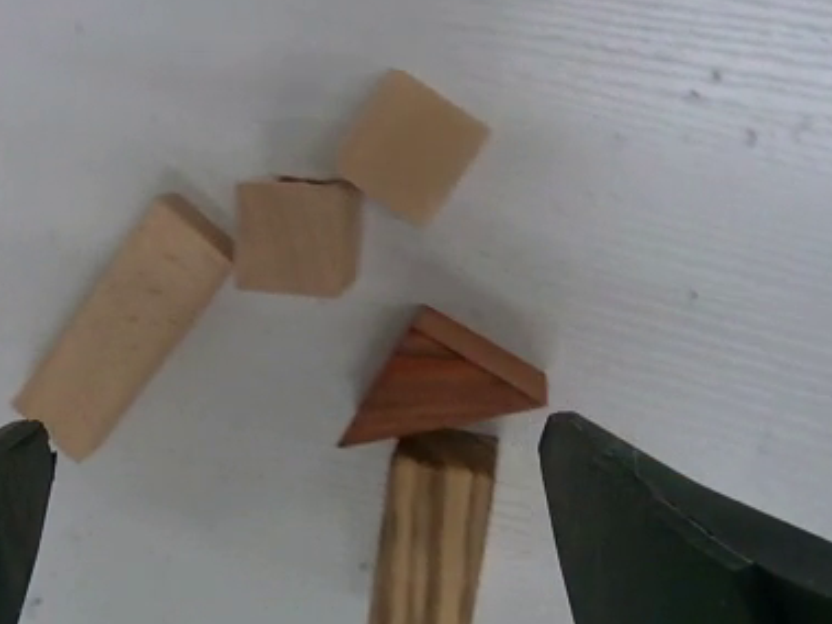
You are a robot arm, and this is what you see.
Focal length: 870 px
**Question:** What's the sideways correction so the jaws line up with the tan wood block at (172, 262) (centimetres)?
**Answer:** 4 left

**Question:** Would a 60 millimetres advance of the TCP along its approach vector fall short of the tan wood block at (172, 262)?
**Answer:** Yes.

